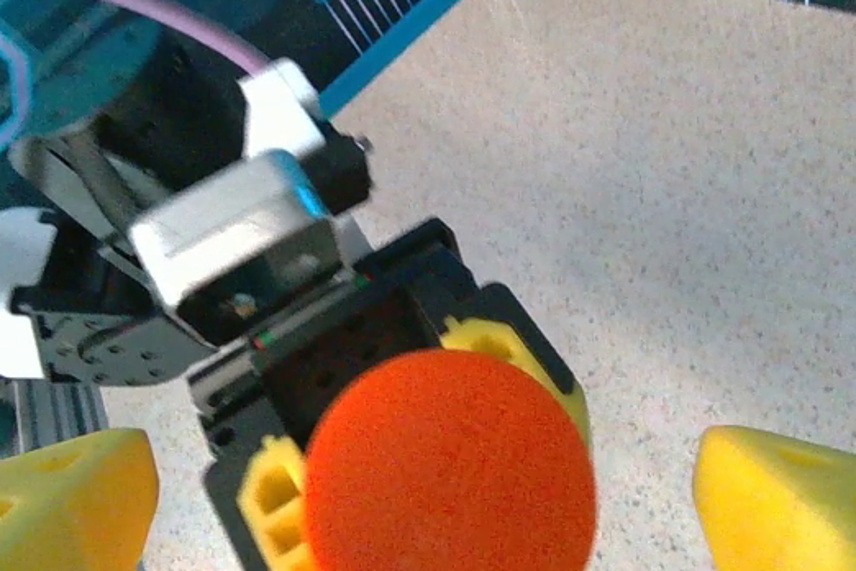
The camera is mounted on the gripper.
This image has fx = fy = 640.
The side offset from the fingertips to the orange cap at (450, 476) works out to 4 mm right.
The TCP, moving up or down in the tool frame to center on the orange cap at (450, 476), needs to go 8 mm down.
